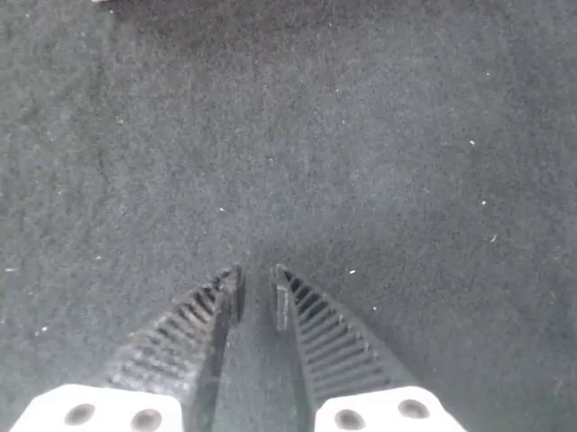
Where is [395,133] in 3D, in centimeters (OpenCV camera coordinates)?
(4.1, -2.9, 15.1)

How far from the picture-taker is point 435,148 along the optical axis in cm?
15.0

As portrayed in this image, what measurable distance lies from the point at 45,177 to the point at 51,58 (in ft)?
0.150

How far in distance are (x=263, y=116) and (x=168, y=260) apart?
64 mm

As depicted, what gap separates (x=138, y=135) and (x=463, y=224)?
123 millimetres

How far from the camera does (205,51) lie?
15.4 cm

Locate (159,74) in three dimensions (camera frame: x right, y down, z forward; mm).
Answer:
(-46, -52, 154)

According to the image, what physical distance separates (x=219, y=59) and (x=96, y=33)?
1.88 inches

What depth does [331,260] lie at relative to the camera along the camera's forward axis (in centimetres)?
14.8

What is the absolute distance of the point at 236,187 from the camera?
0.151 m

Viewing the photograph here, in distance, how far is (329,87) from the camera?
0.153 metres

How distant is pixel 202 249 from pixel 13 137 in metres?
0.083

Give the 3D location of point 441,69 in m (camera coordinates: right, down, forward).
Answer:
(0.058, -0.052, 0.151)

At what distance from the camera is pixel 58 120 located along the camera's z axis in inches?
6.06

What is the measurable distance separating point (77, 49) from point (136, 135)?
0.133ft

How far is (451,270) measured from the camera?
0.145 m

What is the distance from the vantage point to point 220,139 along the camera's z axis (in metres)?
0.152

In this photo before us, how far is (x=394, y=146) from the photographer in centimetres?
15.1
